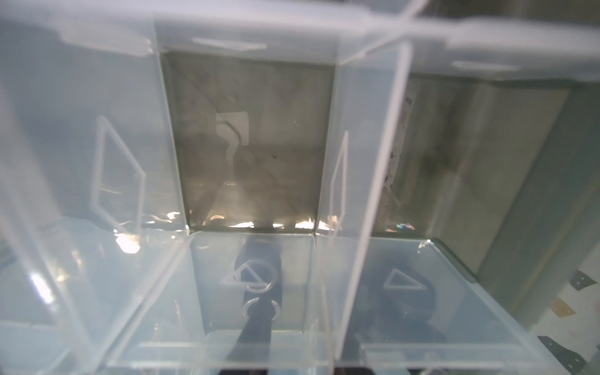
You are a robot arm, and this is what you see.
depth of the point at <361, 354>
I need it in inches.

Maybe 2.5 inches.

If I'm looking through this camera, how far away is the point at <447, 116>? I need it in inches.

I'd estimate 3.5 inches.

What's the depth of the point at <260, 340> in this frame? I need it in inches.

2.7 inches, roughly.

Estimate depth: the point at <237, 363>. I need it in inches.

2.4 inches from the camera.

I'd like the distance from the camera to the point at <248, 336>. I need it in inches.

Roughly 2.8 inches.

